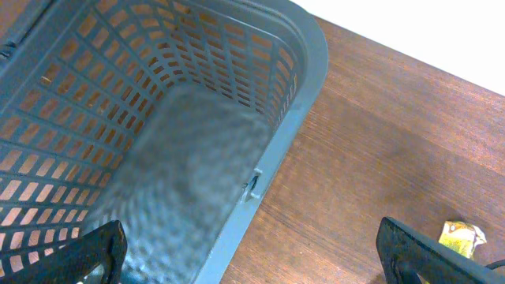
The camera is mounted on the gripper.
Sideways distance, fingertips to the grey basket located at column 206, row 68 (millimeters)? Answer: Left by 78 mm
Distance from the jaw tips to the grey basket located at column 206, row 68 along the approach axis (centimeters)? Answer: 35.8 cm
